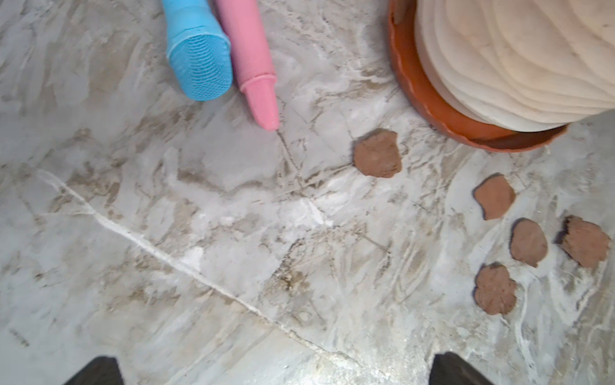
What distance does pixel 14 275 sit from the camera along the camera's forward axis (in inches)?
8.36

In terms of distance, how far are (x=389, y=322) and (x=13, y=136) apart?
333 mm

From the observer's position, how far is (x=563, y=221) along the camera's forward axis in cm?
34.2

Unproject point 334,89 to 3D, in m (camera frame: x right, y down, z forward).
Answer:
(0.023, -0.088, 0.295)

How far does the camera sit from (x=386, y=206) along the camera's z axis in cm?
29.5

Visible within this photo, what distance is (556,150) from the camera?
0.350 meters

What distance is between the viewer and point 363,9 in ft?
1.023

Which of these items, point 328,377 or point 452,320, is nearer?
point 328,377

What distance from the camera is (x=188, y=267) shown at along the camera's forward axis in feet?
0.803

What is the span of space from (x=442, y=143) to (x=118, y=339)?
1.047ft

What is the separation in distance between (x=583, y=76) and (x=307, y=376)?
26.4cm

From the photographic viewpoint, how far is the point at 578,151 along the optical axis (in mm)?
357

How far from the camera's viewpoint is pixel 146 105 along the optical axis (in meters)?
0.249

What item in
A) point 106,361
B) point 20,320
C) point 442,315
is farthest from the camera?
point 442,315

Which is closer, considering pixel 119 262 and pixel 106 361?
pixel 106 361

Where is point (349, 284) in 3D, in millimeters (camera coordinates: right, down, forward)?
(34, 73, 277)

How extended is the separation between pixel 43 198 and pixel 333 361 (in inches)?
10.11

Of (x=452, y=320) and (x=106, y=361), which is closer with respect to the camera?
(x=106, y=361)

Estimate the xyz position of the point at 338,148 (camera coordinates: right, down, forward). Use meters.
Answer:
(0.026, -0.037, 0.289)

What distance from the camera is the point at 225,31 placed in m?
0.255

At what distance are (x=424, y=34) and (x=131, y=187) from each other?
0.267 meters

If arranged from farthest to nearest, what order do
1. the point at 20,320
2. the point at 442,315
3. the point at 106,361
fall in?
the point at 442,315, the point at 20,320, the point at 106,361

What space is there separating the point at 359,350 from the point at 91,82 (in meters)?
0.301
